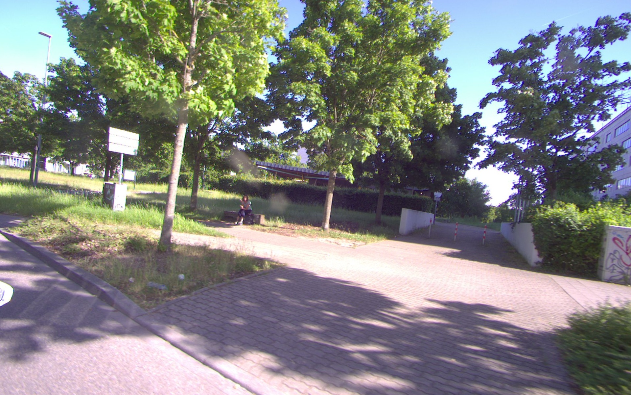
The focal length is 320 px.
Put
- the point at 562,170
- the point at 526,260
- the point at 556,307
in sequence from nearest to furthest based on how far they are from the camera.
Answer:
the point at 556,307, the point at 526,260, the point at 562,170

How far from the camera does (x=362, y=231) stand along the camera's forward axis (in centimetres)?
1597

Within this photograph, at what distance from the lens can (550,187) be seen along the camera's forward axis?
14974mm

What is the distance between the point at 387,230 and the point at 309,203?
14.8m

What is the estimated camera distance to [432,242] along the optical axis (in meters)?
14.8

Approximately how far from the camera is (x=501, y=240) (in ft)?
60.9

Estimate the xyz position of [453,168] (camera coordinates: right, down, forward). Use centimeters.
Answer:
(811, -220, 1931)

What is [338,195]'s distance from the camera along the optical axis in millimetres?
28989

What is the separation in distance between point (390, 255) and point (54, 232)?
8.37 metres

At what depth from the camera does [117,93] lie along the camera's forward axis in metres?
6.92

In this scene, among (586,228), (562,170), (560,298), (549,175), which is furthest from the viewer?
(562,170)

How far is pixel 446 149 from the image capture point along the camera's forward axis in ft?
51.2

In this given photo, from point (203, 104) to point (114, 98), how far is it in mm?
2408

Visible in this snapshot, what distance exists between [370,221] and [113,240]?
622 inches

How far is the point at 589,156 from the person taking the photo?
13.7 metres

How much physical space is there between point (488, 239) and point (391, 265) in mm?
12854

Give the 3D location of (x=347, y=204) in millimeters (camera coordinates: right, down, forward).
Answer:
(2732, -143, 28553)

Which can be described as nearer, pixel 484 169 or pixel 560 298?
pixel 560 298

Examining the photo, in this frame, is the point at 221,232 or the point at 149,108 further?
the point at 221,232

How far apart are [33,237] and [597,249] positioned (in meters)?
14.2

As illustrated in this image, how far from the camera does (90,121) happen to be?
58.1ft

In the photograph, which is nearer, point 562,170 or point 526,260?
point 526,260

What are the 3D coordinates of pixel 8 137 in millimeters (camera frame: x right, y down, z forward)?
(-19893, -4283, 20931)
